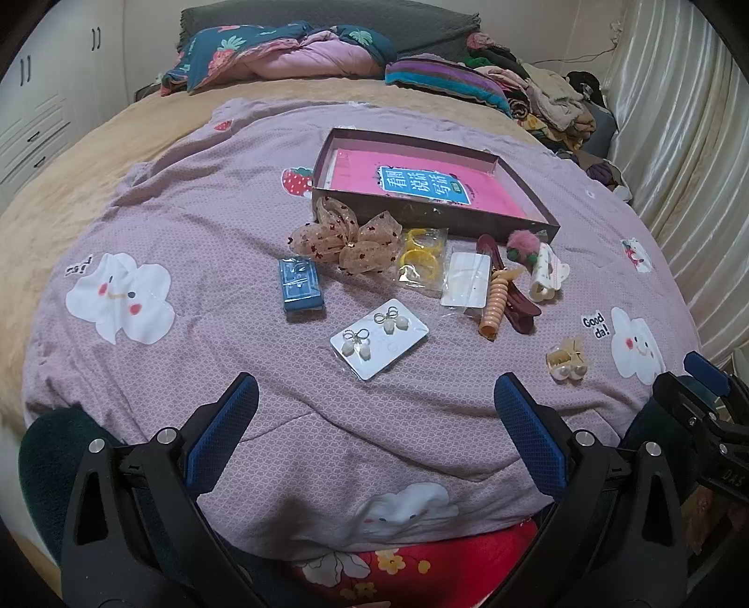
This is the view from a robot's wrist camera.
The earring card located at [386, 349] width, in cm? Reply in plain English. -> Best guess: 3.9 cm.
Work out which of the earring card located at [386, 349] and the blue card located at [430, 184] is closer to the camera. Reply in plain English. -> The earring card is the nearer one.
